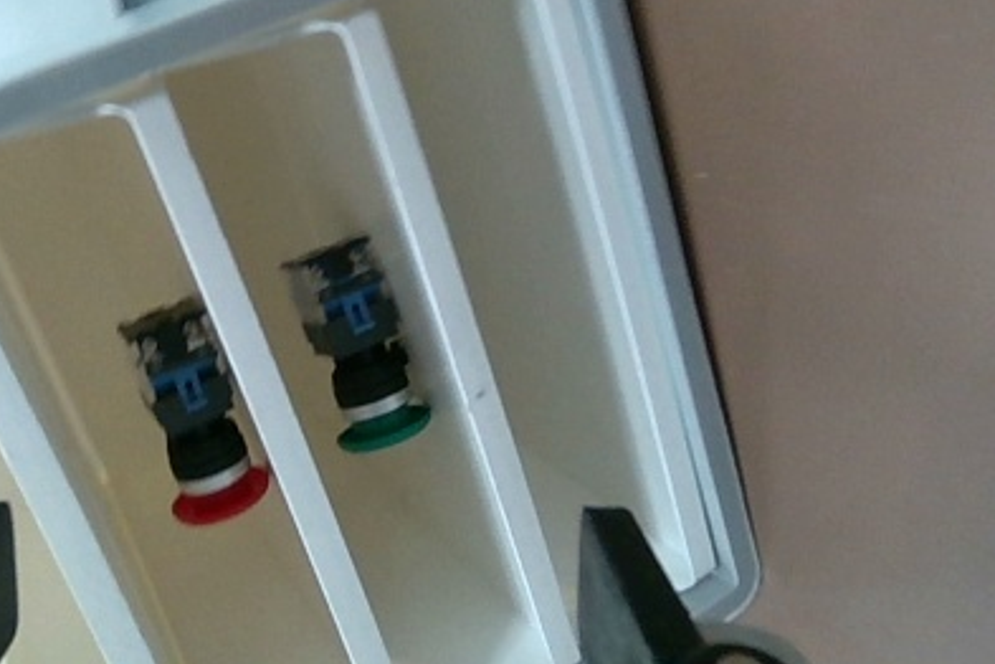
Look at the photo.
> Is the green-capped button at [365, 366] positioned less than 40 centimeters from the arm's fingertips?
Yes
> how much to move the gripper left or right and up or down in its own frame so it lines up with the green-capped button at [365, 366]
Right 1.3 centimeters, then down 2.3 centimeters
